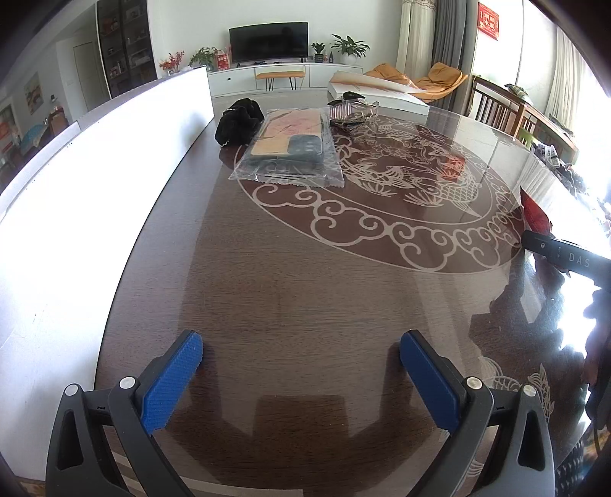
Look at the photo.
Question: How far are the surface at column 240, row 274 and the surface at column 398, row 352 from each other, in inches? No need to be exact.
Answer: 4 in

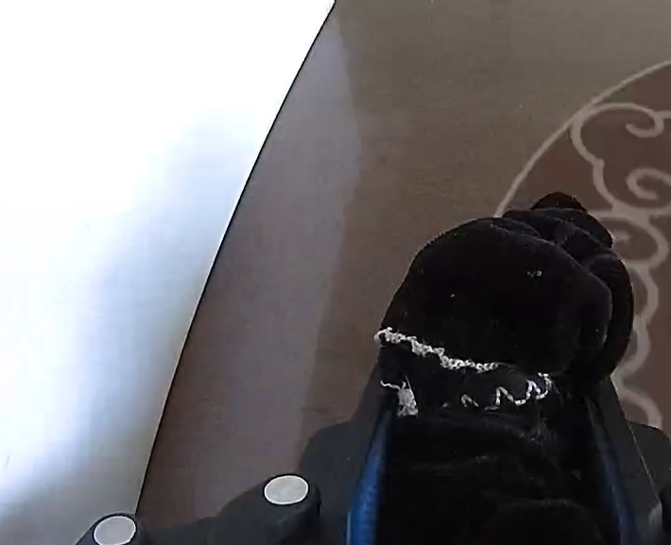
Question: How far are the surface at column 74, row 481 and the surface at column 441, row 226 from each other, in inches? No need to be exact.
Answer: 4 in

